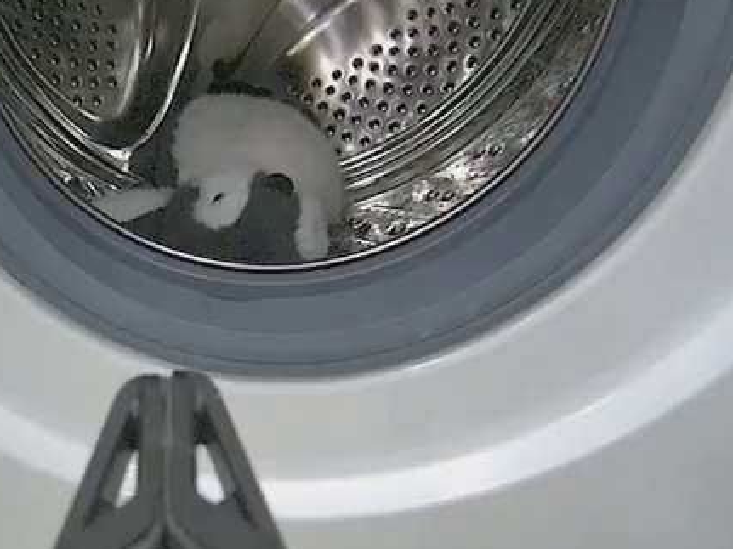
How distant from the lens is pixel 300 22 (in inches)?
16.67

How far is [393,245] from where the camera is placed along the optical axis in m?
0.460

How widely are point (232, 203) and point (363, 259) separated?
77 mm

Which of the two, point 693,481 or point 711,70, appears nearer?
point 711,70

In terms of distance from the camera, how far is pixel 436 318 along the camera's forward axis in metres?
0.407

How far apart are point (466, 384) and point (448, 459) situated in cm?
4.6

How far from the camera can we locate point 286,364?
0.411 meters

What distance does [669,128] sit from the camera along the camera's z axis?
0.375 metres

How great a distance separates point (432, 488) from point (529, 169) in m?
0.166

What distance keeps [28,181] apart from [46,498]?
6.66 inches

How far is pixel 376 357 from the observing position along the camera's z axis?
0.418 meters

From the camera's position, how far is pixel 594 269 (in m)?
0.410

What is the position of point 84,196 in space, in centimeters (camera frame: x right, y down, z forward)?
(-15.3, -4.4, 43.6)

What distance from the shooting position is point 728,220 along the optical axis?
1.319 ft

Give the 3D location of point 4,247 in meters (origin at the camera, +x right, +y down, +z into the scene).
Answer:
(-0.165, -0.013, 0.358)

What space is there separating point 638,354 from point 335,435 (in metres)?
0.148

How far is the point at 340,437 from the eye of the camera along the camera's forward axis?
0.437 metres

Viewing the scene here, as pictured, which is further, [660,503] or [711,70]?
[660,503]

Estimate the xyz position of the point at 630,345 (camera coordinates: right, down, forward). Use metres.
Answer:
(0.119, 0.035, 0.429)

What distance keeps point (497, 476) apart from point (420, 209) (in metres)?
0.142
